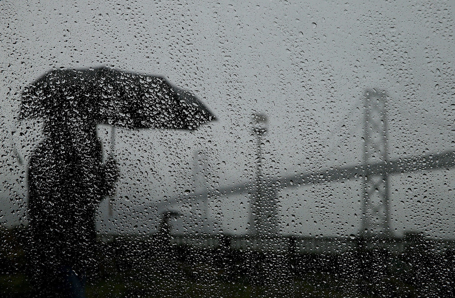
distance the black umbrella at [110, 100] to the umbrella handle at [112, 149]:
0.26 metres.
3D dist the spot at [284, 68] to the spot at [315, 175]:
0.55 metres.
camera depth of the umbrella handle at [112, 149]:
1.69 metres.
